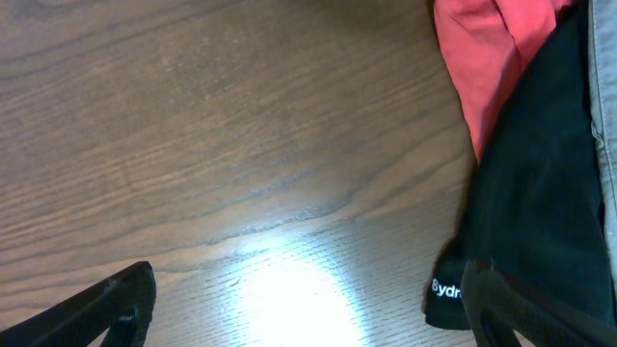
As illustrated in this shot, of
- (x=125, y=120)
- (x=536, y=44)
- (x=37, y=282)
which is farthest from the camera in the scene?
(x=37, y=282)

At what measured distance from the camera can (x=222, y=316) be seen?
27.3cm

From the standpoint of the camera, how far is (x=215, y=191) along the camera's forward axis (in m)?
0.256

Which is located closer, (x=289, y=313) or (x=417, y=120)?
(x=417, y=120)

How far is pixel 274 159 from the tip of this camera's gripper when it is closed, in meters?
0.164

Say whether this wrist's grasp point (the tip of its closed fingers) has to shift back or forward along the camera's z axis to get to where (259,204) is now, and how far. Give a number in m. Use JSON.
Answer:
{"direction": "forward", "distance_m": 0.162}

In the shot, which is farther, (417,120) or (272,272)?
(272,272)

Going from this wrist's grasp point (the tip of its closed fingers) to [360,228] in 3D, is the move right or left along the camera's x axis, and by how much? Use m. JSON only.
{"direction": "right", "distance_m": 0.045}

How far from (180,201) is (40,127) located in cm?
12.9

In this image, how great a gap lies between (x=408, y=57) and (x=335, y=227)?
0.145m

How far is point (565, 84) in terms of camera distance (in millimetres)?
212

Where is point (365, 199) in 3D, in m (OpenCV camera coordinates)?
(0.049, 0.022, 0.253)

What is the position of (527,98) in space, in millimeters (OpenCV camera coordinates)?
(154, -51, 215)

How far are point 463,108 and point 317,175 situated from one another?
0.122 meters

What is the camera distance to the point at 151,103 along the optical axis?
24.8 cm

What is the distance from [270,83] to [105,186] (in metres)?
0.162

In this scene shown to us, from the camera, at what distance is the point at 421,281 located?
26.2 centimetres

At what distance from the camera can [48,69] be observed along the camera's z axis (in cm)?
24.6

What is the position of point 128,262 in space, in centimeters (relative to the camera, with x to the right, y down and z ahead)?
(-15.3, 7.8, 26.9)

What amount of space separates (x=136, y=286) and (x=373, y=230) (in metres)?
0.199

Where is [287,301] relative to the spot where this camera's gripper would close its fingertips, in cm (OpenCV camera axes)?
(-1.5, 7.6, 17.4)

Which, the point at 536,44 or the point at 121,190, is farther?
the point at 121,190

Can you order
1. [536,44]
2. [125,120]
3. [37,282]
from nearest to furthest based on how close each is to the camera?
[536,44], [125,120], [37,282]

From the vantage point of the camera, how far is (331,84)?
9.49 inches

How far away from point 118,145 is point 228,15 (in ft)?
0.447

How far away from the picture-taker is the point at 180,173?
25.5 cm

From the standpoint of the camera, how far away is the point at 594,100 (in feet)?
0.693
